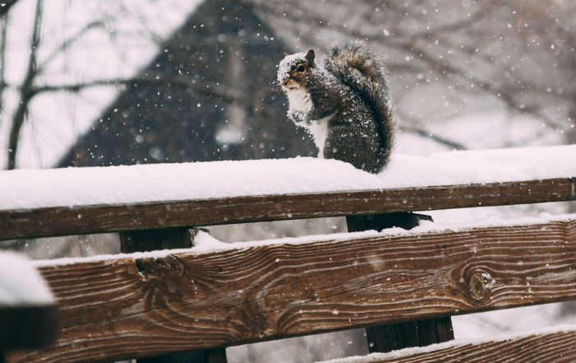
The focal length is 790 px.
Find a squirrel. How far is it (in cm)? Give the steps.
Position in the image: (342, 104)
Edge pixels: (304, 53), (385, 164)
Span in the image = √((385 - 304)² + (164 - 53)²) = 137 px
Actual span ≈ 20.5 cm
Distance = focal length × actual span / span in the image = 790 × 20.5 / 137 = 118.2 cm
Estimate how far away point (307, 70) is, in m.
1.256
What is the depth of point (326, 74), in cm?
122.8
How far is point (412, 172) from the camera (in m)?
0.948
